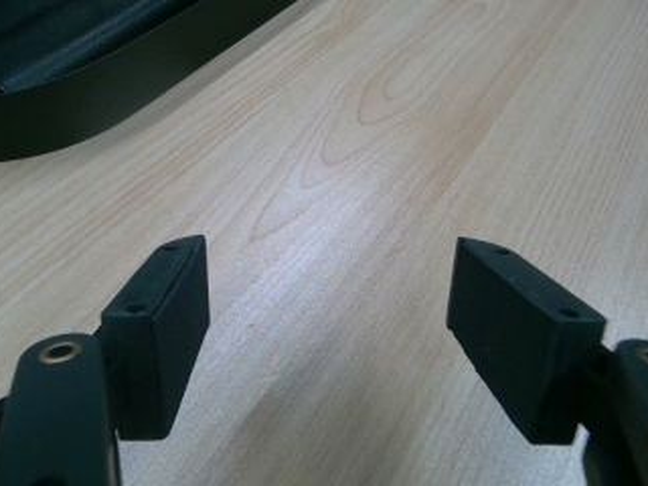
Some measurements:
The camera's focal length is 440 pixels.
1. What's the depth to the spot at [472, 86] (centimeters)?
The spot at [472, 86] sits about 21.0 cm away.
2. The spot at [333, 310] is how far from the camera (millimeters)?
It's roughly 141 mm from the lens.
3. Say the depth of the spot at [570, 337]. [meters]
That's 0.070 m.
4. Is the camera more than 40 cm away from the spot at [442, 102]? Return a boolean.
False
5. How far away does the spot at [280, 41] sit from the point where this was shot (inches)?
Somewhere near 9.3 in.
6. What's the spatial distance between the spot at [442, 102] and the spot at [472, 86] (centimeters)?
That's roughly 1.9 cm.
